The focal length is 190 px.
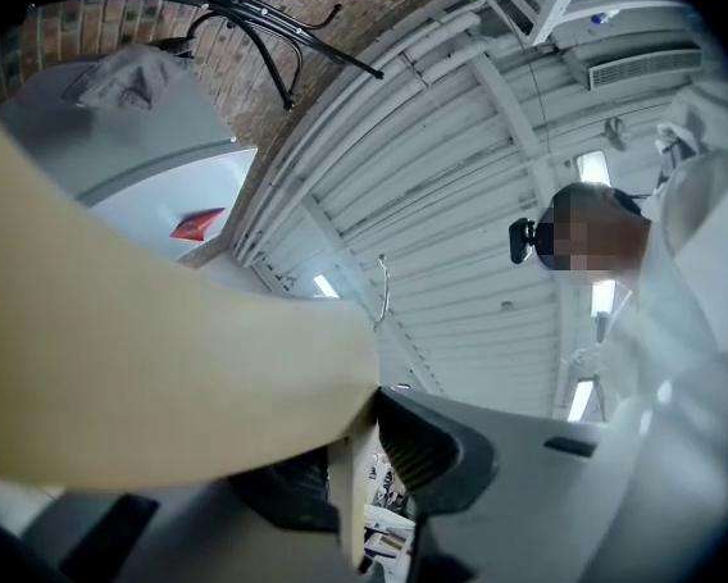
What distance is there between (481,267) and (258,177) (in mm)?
2322

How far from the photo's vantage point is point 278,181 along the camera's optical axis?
5.263 ft

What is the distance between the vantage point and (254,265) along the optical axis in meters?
3.07

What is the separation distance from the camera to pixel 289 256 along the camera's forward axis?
2854mm

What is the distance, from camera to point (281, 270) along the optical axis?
3.18 meters

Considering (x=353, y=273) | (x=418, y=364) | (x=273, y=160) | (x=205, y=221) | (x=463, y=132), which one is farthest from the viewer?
(x=418, y=364)

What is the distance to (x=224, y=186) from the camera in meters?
0.43

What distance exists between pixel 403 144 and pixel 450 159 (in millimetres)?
399

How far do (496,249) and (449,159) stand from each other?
0.86 metres

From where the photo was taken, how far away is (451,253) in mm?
1739

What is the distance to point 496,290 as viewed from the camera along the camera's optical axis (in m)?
1.73

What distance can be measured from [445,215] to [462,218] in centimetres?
14.4

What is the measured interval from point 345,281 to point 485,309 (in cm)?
174.5

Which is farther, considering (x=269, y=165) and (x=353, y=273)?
(x=353, y=273)

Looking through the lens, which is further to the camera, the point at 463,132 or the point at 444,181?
the point at 444,181

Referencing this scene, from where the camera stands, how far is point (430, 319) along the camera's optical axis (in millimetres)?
2358

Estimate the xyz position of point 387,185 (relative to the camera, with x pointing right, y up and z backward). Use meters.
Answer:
(0.220, 0.961, -1.614)

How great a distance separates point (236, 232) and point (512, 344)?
3.97m

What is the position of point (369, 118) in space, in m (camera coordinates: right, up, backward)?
(0.047, 1.101, -0.987)

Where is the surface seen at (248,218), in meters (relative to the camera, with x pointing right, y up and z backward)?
(-1.463, 0.932, -2.132)

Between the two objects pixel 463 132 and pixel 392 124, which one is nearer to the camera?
pixel 463 132

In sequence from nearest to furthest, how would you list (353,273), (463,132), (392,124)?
(463,132) < (392,124) < (353,273)

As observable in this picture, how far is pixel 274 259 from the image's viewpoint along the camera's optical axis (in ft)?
10.06
